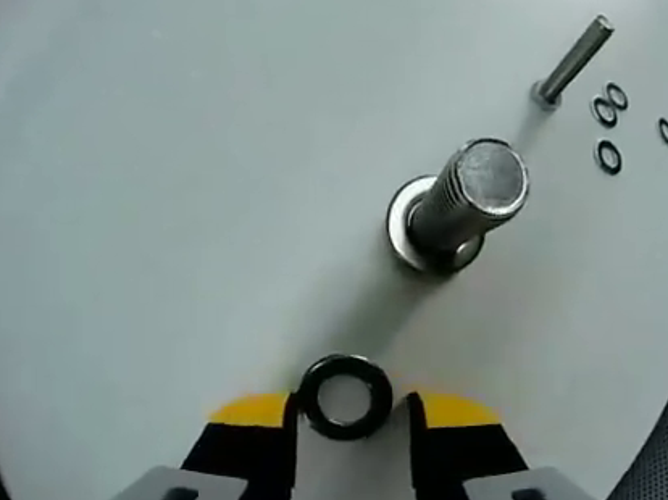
[INFO] farther target (the spot at column 97, row 210, the spot at column 544, row 410): spot at column 97, row 210
[INFO] distance camera to the spot at column 475, row 354 (inches): 5
[INFO] sensor-to-spot at column 105, row 489 distance (inches): 5
